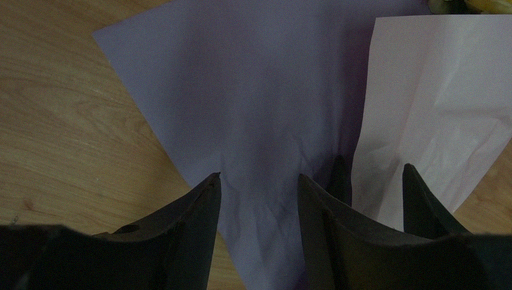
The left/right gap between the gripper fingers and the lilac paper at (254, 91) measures 0.5 centimetres left.
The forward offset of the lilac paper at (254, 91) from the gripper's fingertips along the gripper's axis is 9.7 centimetres.
